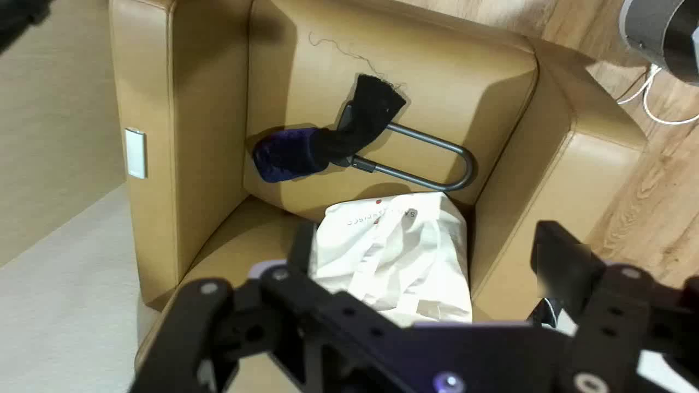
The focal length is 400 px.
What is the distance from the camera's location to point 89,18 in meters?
1.05

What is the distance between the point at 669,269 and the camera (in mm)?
1325

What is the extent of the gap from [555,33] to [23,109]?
4.199ft

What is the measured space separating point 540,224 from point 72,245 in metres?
1.33

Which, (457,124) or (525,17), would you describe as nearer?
(457,124)

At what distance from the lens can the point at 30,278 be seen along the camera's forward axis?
1040mm

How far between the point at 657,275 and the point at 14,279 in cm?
192.0

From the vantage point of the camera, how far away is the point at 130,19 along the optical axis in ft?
1.86

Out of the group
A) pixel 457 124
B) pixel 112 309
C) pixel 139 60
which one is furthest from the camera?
pixel 112 309

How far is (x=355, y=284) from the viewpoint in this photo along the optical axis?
2.160 feet

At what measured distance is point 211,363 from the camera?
8.8 centimetres

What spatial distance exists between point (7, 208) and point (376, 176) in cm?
93.3

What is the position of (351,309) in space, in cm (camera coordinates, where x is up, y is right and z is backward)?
(-2.6, 0.0, -9.3)

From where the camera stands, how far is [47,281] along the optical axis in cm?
104.1

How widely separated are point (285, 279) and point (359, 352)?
0.130 feet

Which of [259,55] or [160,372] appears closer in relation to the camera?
[160,372]

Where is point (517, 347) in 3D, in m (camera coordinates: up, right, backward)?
(-0.034, 0.037, -0.089)

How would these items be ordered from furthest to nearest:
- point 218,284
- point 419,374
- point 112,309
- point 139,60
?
point 112,309 → point 139,60 → point 218,284 → point 419,374

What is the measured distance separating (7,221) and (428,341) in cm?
129.6

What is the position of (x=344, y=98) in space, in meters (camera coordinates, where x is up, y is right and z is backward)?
(0.197, -0.014, -0.792)

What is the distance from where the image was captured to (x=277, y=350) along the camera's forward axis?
0.12 m

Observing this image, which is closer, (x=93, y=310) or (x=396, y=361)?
(x=396, y=361)

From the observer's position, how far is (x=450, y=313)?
0.66 m
